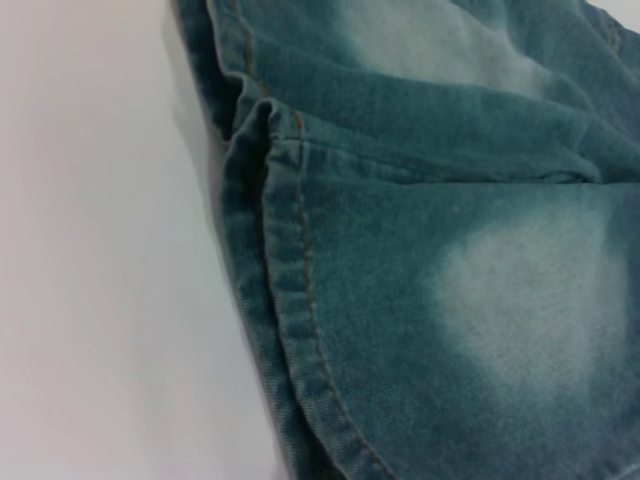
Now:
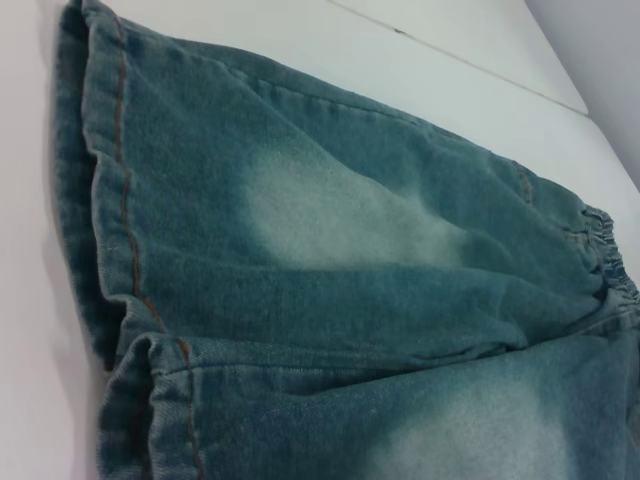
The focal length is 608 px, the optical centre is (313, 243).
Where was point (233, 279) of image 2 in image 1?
[332, 76]
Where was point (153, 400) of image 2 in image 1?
[269, 160]
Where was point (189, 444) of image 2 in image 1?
[295, 204]
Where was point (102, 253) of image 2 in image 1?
[218, 33]
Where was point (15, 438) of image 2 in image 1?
[153, 181]
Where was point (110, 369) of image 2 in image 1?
[228, 138]
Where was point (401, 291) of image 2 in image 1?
[486, 113]
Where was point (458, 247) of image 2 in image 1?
[541, 87]
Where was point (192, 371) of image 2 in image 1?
[303, 143]
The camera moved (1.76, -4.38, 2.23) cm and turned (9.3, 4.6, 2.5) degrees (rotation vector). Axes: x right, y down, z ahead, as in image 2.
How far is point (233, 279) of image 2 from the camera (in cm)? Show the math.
Same point in image 1: (332, 76)
Lens distortion: small
Without the rotation = (332, 76) rotated by (-9.3, -4.6, -2.5) degrees = (278, 179)
Disparity in y = 179 − 279 = -100 px
Pixels from centre = 179 − 243 = -64 px
Depth = (focal length × move down − pixels from centre × move ahead) ÷ disparity = (608 × (-4.38) − (-64) × 2.23) ÷ (-100) = (-2663.04 − (-142.72)) ÷ (-100) = -2520.32 ÷ (-100) = 25.2 cm
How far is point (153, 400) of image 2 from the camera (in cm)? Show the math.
Same point in image 1: (269, 160)
Lens distortion: small
Without the rotation = (269, 160) rotated by (-9.3, -4.6, -2.5) degrees = (219, 262)
Disparity in y = 262 − 400 = -138 px
Pixels from centre = 262 − 243 = 19 px
Depth = (focal length × move down − pixels from centre × move ahead) ÷ disparity = (608 × (-4.38) − 19 × 2.23) ÷ (-138) = (-2663.04 − 42.37) ÷ (-138) = -2705.41 ÷ (-138) = 19.6 cm
